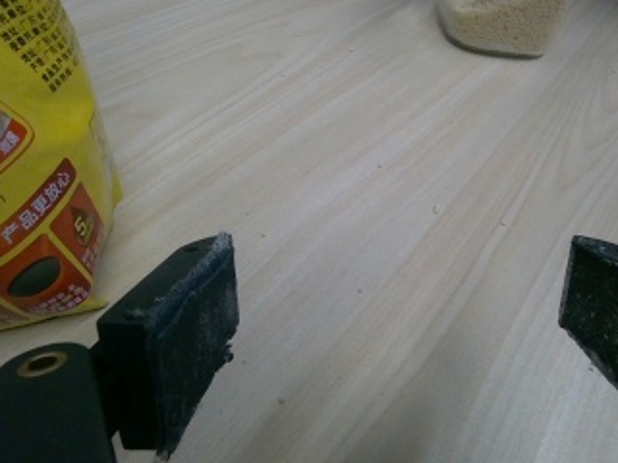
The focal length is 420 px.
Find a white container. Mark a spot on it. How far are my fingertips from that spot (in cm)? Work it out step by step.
Where the fingertips would meet: pixel (398, 259), depth ≈ 11.4 cm
White container: pixel (491, 26), depth ≈ 25.0 cm
Forward = object depth - fingertip depth = 25.0 - 11.4 = 13.6 cm
Right of the fingertips ≈ 6.7 cm
Down from the fingertips ≈ -13.1 cm
Total distance = sqrt(forward^2 + right^2 + down^2) = sqrt(13.6^2 + 6.7^2 + (-13.1)^2) = 20.0 cm
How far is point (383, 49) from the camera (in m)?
0.254
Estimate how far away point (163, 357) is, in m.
0.064
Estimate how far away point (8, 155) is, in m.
0.094
